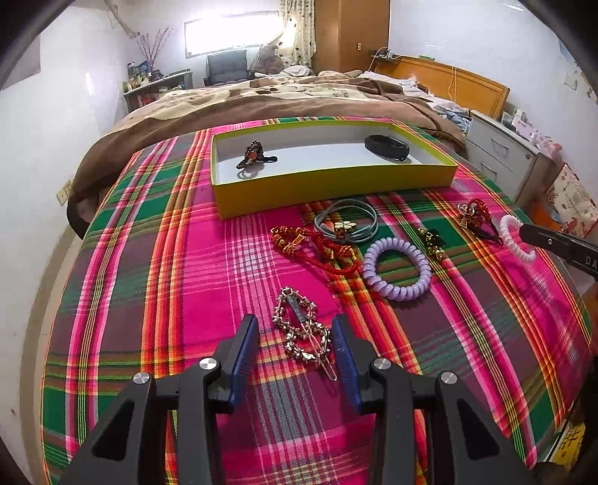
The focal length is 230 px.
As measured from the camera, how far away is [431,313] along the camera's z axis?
13.0cm

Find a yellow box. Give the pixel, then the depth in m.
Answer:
(329, 187), 0.192 m

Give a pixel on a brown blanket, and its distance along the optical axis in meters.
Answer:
(280, 97), 0.778 meters

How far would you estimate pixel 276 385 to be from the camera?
10.5cm

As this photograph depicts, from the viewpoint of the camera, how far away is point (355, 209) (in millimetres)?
197

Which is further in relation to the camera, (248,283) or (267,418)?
(248,283)

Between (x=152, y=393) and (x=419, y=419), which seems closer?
(x=152, y=393)

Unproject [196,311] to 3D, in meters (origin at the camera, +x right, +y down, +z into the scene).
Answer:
(-0.062, 0.032, 0.131)

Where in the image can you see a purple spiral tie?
[398,269]

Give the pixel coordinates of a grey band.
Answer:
[346, 222]

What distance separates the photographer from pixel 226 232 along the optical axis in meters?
0.175

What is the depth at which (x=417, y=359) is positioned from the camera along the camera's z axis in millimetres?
111

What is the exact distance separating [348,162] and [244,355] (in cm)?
24.4

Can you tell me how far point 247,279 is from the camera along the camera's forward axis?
0.485ft

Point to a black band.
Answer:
[387,147]

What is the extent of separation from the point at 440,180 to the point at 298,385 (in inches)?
10.36

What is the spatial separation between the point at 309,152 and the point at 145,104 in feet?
8.908

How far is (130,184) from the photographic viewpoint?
23.6 cm

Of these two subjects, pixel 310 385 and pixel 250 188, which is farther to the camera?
pixel 250 188

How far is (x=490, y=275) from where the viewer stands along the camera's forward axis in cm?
14.9

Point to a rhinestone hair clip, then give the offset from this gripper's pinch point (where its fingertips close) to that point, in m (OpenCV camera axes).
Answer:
(303,336), offset (0.004, 0.007, -0.009)

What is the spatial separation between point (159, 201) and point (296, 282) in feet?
0.588

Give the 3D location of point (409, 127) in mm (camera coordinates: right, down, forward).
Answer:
(253, -297, 404)
